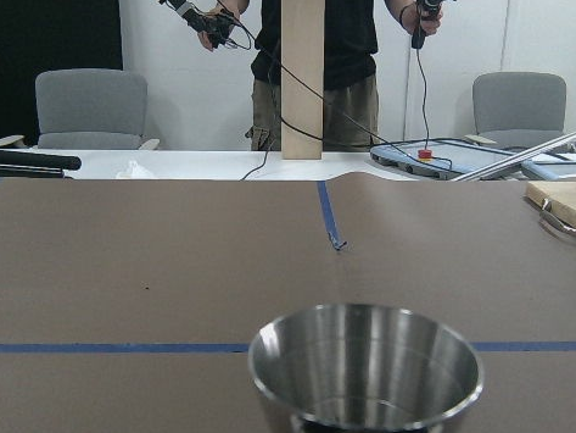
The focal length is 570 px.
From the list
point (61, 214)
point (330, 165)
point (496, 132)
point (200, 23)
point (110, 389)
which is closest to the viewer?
point (110, 389)

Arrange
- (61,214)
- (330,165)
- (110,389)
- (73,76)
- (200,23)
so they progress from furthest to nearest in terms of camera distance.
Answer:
(73,76), (200,23), (330,165), (61,214), (110,389)

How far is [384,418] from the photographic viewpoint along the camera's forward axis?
0.138 metres

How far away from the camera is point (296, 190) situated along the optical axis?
67.5 centimetres

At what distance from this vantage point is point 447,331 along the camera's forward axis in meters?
0.126

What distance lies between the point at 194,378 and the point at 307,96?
103.7cm

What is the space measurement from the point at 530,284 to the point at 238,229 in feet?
0.865

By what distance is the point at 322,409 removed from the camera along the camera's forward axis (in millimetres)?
140

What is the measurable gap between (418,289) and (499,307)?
5.9cm

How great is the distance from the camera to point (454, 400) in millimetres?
121

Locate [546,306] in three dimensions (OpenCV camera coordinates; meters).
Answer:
(0.181, 0.063, 0.391)

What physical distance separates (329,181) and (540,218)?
252 millimetres

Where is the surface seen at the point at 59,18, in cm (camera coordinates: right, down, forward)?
(-92.0, -79.4, 232.0)

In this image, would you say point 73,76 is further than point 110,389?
Yes

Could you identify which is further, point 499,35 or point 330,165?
point 499,35

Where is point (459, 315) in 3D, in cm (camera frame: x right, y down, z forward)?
(11.7, 6.7, 38.0)

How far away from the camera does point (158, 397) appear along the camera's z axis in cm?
29.7

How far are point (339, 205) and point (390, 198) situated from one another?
0.067 meters

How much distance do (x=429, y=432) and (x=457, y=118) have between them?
2674 millimetres

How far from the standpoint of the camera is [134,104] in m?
2.268

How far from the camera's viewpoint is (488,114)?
2.415m

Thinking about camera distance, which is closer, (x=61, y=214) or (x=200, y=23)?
(x=61, y=214)

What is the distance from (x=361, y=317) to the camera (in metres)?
0.139
